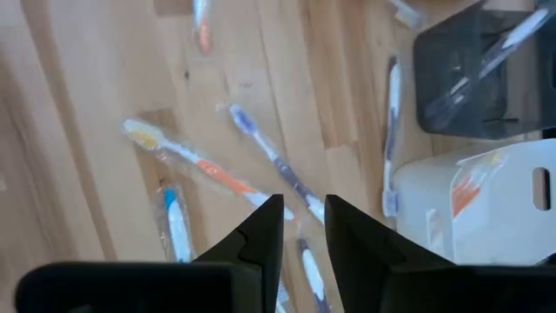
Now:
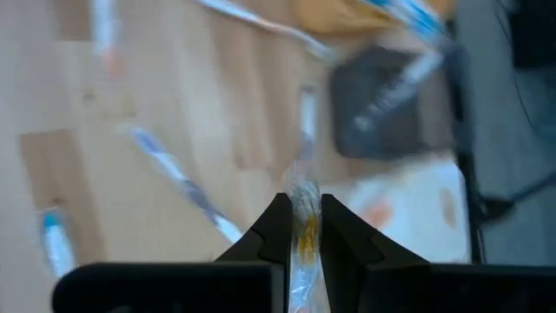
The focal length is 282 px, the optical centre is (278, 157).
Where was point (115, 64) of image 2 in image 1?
[210, 39]
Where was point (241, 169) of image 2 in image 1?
[328, 146]
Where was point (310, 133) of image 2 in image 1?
[396, 107]
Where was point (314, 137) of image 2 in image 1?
[399, 113]
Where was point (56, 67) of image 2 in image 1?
[157, 44]
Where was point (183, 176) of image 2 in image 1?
[276, 155]
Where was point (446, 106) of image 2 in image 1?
[536, 75]
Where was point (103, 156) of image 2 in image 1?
[202, 135]
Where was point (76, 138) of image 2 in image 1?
[178, 117]
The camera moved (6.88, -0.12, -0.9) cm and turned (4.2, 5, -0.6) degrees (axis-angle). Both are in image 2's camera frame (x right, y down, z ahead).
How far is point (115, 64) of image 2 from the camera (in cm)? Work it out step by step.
In image 1: (210, 39)
Lens distortion: small
With the camera's turn undone = (210, 39) rotated by (-4.2, -5, 0.6) degrees = (187, 59)
Disparity in x = 187 - 115 = 72 px
Pixels from centre = 187 - 278 = -91 px
Depth = (focal length * move right - pixels from centre * move ahead) / disparity = (282 * 6.88 - (-91) * (-0.9)) / 72 = (1940.16 - 81.9) / 72 = 1858.26 / 72 = 25.8 cm
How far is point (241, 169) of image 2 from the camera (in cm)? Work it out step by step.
In image 1: (328, 146)
Lens distortion: small
With the camera's turn undone = (328, 146) rotated by (-4.2, -5, 0.6) degrees = (303, 167)
Disparity in x = 303 - 241 = 62 px
Pixels from centre = 303 - 278 = 25 px
Depth = (focal length * move right - pixels from centre * move ahead) / disparity = (282 * 6.88 - 25 * (-0.9)) / 62 = (1940.16 - (-22.5)) / 62 = 1962.66 / 62 = 31.7 cm
